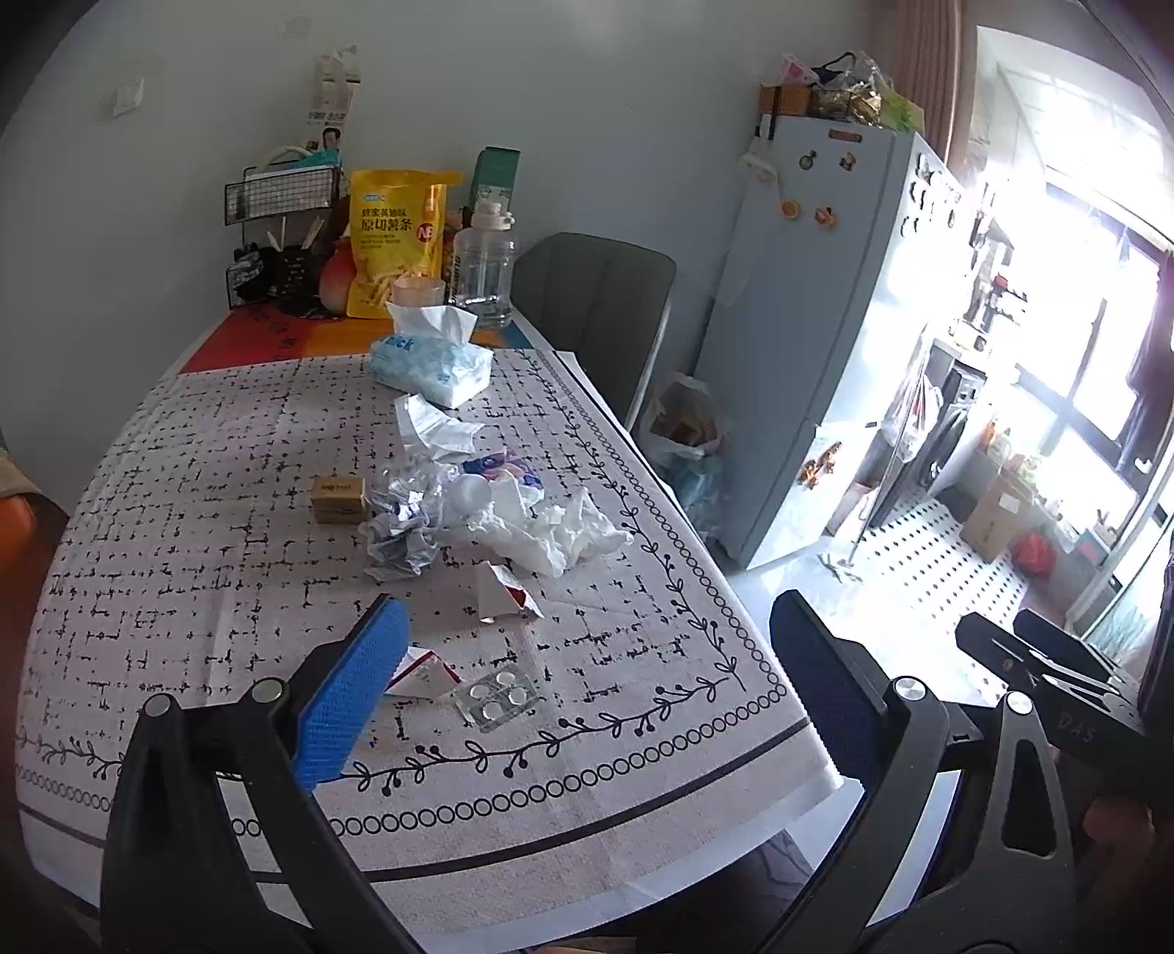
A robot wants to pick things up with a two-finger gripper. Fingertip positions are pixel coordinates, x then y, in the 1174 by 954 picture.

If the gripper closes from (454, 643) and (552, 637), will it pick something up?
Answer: No

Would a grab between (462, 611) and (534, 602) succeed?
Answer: Yes

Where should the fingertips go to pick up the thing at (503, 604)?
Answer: [[461, 603], [537, 611]]

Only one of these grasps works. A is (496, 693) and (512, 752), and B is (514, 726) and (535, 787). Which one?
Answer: A

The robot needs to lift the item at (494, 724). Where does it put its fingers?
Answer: [[498, 696], [509, 751]]

